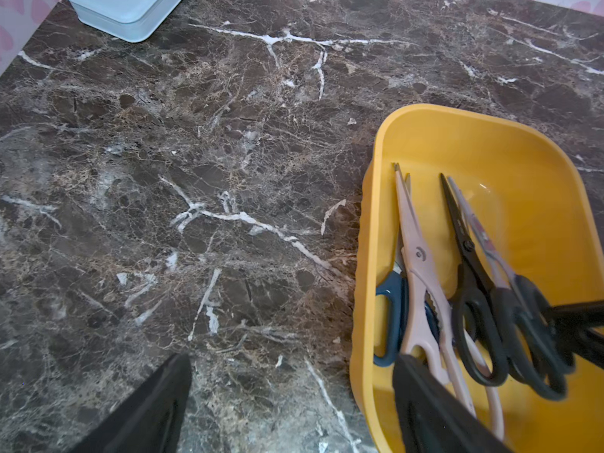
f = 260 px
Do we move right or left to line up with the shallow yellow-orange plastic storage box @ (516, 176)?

right

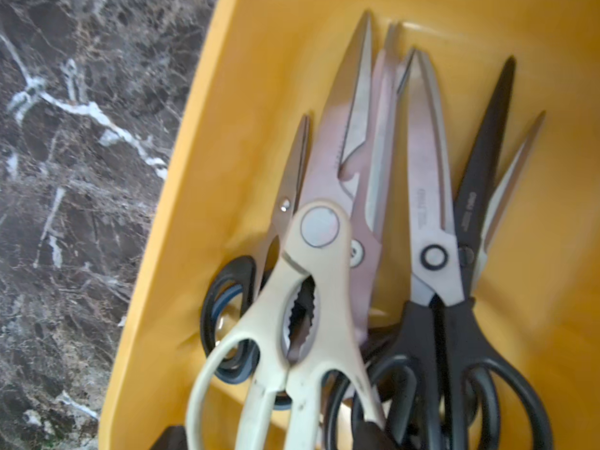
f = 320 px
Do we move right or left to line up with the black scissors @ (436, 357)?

right

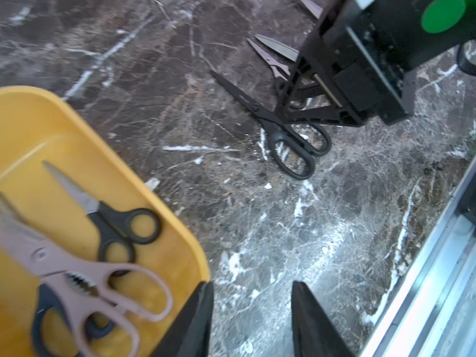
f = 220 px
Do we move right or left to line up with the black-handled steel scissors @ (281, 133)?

right

